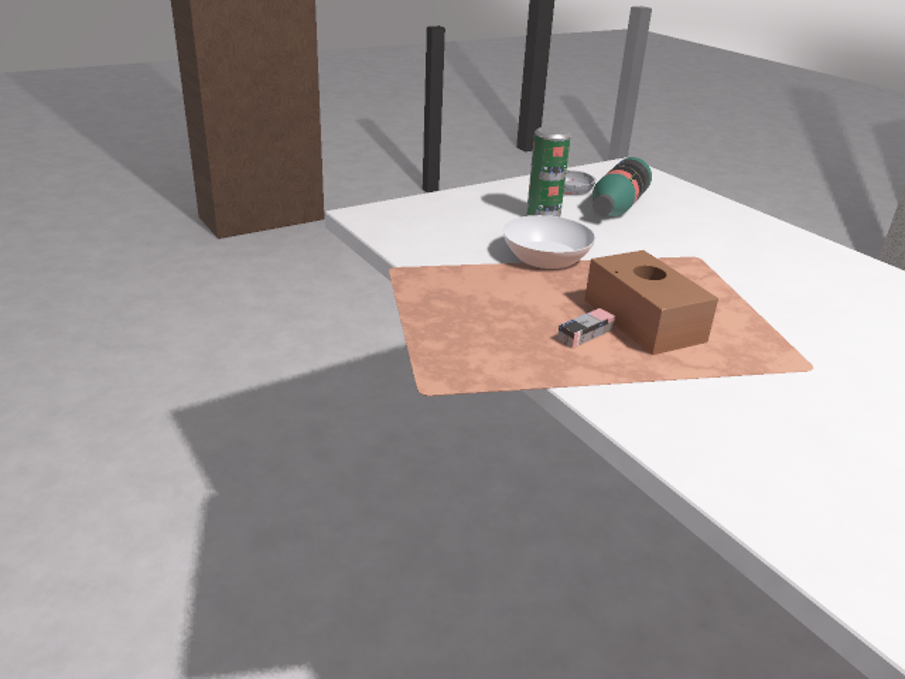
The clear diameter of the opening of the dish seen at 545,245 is 12 cm.
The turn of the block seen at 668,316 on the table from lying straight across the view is 65°.
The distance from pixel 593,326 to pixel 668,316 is 8 cm.
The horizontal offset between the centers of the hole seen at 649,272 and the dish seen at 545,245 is 19 cm.
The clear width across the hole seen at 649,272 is 4 cm.
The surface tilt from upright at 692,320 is 0°.
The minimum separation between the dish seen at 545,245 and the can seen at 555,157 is 6 cm.
